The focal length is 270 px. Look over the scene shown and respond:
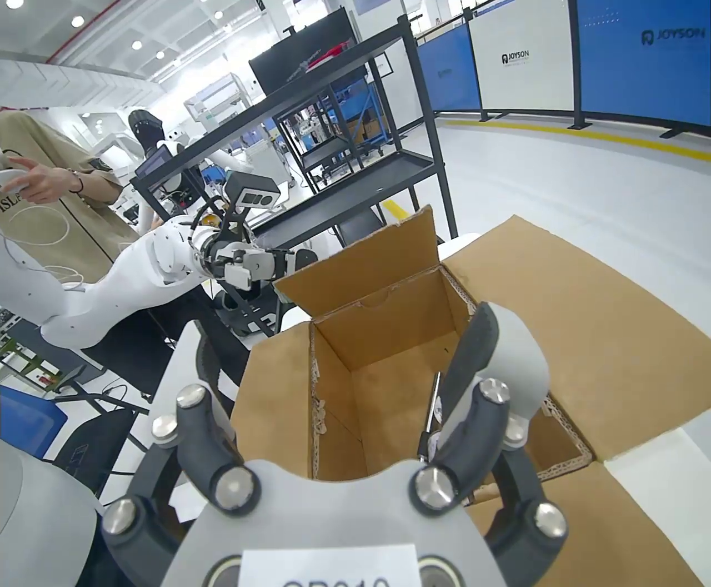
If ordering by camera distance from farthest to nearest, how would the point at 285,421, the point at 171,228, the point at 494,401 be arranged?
the point at 171,228
the point at 285,421
the point at 494,401

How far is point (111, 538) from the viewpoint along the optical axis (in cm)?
5.6

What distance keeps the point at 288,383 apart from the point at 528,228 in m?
0.381

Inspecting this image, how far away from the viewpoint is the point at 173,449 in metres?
0.073

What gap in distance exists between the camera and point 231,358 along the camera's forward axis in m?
1.093

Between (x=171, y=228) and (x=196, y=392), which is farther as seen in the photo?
(x=171, y=228)

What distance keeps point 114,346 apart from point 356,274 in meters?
0.757

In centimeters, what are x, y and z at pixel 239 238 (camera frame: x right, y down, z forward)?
(-16.7, -7.9, 40.1)

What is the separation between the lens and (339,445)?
333 millimetres

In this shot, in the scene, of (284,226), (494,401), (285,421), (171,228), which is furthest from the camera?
(284,226)

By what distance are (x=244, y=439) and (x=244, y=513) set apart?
321 mm

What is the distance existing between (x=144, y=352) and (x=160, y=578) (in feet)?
3.057

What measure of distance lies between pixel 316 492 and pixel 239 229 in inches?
15.44

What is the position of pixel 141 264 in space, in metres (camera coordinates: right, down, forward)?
(-0.350, -0.047, 0.438)

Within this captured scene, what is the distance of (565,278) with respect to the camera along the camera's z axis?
0.274 meters

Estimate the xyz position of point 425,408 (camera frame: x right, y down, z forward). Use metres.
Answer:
(0.115, 0.179, 0.413)

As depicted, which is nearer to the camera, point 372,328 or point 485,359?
point 485,359

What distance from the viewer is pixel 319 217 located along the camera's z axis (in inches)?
32.42

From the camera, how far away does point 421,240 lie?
1.223ft

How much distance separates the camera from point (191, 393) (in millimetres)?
77

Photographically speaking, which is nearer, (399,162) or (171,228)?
(171,228)

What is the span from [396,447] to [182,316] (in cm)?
78.9

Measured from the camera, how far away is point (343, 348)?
489 mm
